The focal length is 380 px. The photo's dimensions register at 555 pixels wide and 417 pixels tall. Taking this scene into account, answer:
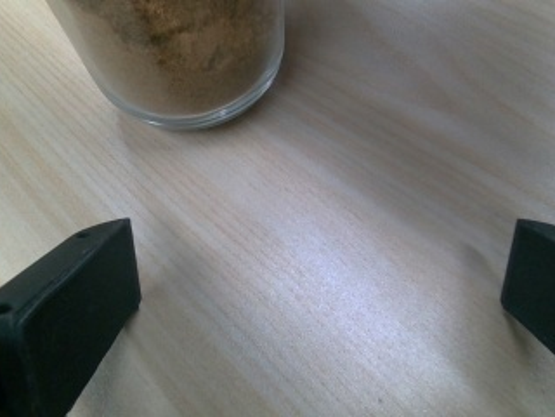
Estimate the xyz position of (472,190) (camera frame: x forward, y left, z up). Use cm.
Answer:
(14.4, -7.6, 0.7)

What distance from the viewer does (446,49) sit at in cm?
17.5

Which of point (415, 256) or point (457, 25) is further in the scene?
point (457, 25)

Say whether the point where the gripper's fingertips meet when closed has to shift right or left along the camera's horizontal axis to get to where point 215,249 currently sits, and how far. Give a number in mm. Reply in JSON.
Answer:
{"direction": "left", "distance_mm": 34}

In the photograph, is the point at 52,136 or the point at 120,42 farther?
the point at 52,136

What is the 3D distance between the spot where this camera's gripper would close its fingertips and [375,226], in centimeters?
3.8

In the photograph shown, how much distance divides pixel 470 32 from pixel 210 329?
0.585 ft

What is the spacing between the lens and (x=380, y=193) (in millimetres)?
145

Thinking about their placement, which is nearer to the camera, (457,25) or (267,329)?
(267,329)

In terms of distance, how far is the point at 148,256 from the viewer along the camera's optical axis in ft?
0.456

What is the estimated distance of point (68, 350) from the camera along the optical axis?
0.075 metres

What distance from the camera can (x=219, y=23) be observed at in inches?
4.74

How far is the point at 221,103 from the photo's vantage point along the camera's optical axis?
0.489 feet

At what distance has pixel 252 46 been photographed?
0.137m

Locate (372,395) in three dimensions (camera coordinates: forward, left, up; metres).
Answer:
(0.117, -0.030, -0.058)

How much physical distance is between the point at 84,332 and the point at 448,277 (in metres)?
0.113

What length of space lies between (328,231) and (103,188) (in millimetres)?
91

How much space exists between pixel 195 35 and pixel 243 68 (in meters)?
0.026

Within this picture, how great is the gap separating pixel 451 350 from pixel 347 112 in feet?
0.329

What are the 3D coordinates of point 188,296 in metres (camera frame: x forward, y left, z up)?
(0.132, 0.031, -0.031)

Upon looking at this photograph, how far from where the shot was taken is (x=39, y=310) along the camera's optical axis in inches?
2.59

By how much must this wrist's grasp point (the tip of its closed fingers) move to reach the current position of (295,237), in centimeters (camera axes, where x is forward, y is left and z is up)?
(2.8, 0.4, -0.2)

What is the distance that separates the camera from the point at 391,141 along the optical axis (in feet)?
0.509

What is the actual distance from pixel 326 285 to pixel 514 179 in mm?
86

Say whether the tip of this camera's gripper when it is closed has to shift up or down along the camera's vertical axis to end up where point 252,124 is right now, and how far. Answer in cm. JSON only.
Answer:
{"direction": "up", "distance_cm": 4.4}
